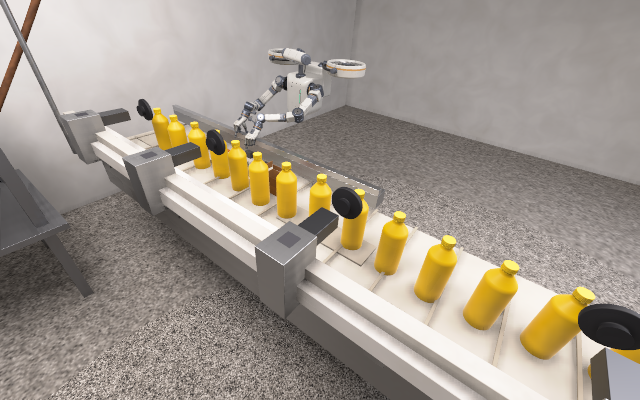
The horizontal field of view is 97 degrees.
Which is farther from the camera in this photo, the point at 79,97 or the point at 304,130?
the point at 304,130

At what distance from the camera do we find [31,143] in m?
2.370

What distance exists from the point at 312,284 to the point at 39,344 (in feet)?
6.532

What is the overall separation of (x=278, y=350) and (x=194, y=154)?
4.273 feet

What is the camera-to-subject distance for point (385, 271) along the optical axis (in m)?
1.285

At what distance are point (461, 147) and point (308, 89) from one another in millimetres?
3500

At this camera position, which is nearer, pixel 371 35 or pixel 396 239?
pixel 396 239

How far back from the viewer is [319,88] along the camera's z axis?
81.37 inches

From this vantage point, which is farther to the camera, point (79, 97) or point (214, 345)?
point (79, 97)

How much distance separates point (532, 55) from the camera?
4010 mm

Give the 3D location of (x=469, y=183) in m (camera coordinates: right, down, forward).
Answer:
(1.954, -0.216, 3.692)

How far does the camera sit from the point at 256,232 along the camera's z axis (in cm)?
105.1

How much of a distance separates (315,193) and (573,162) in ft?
15.860

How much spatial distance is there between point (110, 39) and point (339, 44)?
3.748 meters

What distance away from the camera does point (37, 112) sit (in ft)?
7.631

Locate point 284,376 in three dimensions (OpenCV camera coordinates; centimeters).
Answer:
(-21.1, 105.1, 168.2)

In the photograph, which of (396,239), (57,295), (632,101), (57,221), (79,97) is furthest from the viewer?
(632,101)

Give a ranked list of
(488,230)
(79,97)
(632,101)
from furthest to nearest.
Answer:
(632,101) → (488,230) → (79,97)

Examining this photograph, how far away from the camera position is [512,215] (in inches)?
124.52

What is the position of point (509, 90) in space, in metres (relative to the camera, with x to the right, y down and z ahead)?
(2.912, -1.683, 4.340)

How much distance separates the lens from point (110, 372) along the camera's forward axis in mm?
1645

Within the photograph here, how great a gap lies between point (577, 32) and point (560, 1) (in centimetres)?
45.4

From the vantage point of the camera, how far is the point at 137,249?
2.427 metres
